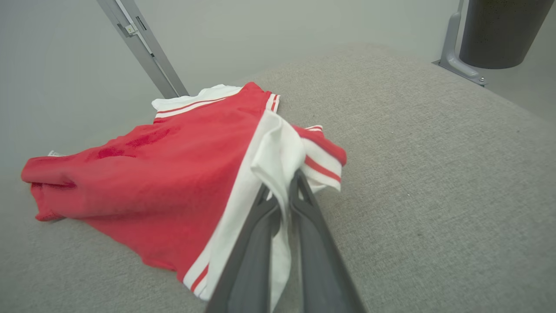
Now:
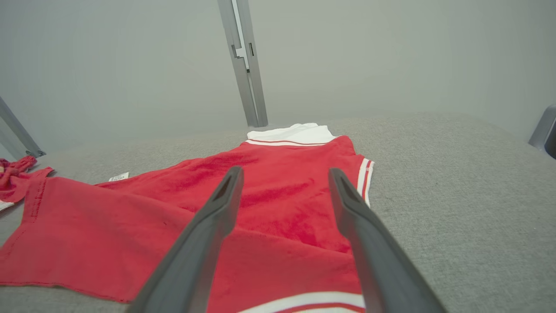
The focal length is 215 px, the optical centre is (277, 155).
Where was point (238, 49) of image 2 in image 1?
[127, 27]
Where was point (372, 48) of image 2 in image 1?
out of view
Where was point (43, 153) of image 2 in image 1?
out of view
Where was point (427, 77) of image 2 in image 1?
[331, 12]
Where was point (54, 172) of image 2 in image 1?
out of view
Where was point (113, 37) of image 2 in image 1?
out of view
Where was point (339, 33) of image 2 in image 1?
out of view
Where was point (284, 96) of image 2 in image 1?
[198, 67]
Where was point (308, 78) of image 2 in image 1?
[214, 40]
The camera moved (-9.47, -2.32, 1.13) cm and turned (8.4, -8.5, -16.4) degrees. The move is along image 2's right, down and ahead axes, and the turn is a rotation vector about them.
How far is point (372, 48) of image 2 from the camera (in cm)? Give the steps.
In image 1: out of view, so can't triangulate
Depth ~ 60.9 cm
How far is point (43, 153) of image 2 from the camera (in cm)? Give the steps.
In image 1: out of view, so can't triangulate
Depth ~ 90.0 cm
